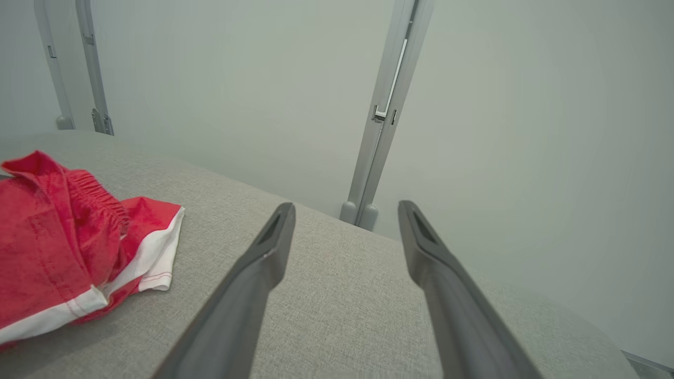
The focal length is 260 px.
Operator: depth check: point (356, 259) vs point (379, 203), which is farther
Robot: Point (379, 203)
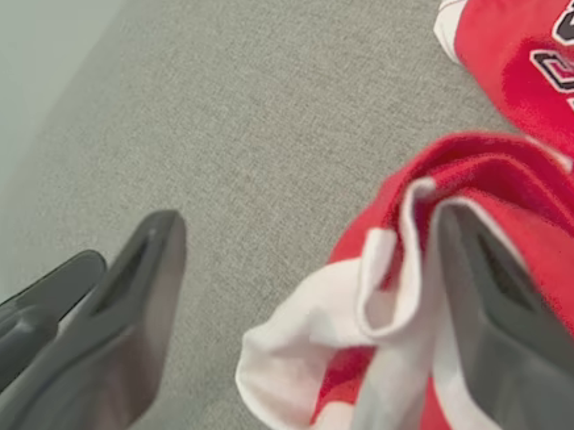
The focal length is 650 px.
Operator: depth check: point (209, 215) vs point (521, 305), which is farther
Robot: Point (209, 215)
